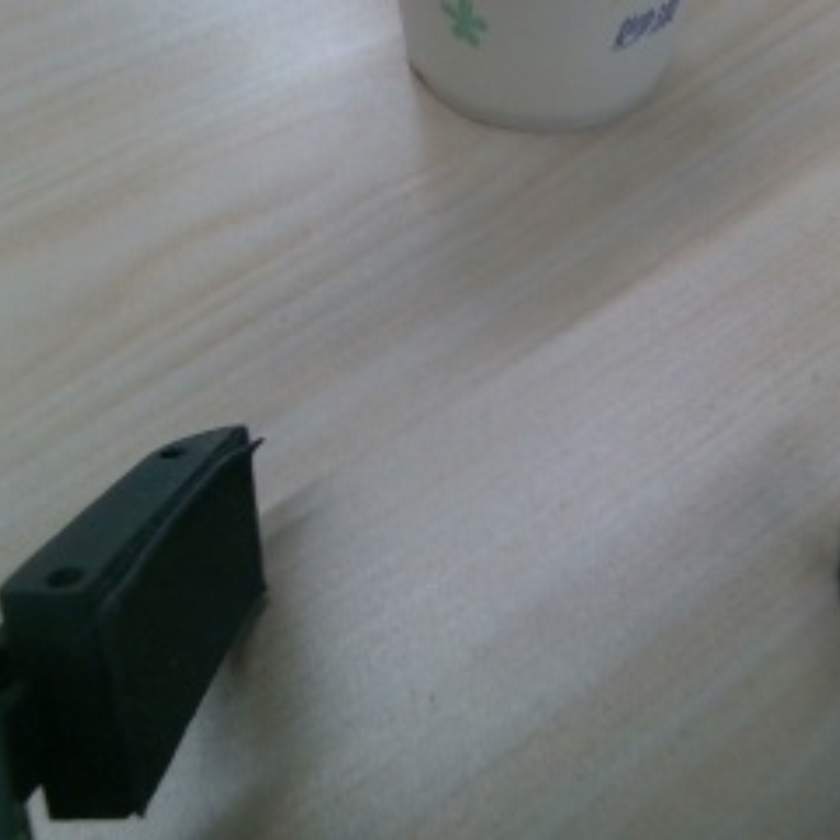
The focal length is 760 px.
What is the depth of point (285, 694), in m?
0.09
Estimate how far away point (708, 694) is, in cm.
9.4
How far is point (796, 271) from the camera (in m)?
0.13
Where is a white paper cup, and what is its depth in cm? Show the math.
Location: (540, 64)
Opposite edges: (411, 64), (666, 64)
Size in pixels = 666 − 411 = 255 px
Physical size ≈ 4.7 cm
Depth = focal length × physical size ÷ size in pixels = 760 × 4.7 ÷ 255 = 14.0 cm
